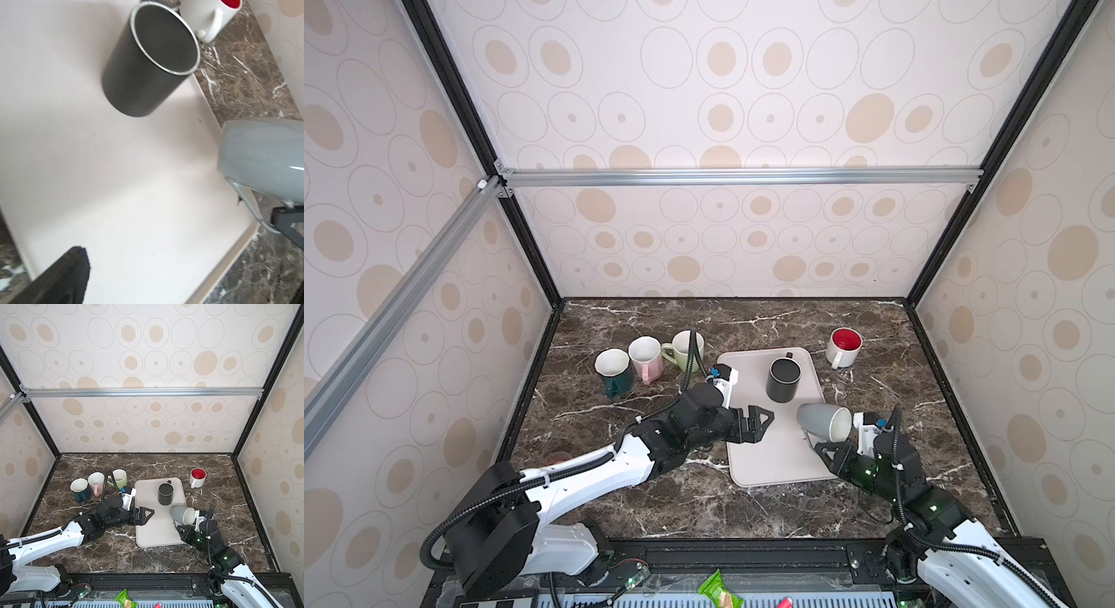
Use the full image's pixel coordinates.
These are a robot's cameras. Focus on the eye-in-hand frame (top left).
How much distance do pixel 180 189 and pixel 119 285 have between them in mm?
115

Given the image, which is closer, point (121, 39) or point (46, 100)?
point (121, 39)

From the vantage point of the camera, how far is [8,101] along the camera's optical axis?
0.774 feet

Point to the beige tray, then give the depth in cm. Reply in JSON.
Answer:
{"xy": [36, 114], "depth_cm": 24.3}

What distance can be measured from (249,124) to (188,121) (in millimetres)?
130

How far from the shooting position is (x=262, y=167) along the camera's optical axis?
0.195 meters

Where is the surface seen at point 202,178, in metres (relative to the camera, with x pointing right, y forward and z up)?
(0.072, 0.309, -0.034)

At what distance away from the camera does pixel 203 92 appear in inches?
14.30

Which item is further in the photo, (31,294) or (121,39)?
(121,39)

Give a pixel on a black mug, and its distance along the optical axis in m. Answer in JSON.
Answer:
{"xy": [150, 61], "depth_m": 0.199}

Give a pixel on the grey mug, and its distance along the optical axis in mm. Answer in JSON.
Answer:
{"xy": [277, 158], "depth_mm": 187}

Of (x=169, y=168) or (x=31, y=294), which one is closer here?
(x=31, y=294)

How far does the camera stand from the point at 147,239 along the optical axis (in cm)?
25.5

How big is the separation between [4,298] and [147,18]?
0.249 meters

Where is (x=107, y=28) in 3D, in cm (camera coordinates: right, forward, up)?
(-5.8, 30.9, 15.7)

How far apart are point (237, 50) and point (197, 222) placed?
0.360m

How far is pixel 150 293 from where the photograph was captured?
9.54 inches

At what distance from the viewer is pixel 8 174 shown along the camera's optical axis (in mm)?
221

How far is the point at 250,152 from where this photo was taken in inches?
7.83

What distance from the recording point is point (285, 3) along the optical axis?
52.4 cm
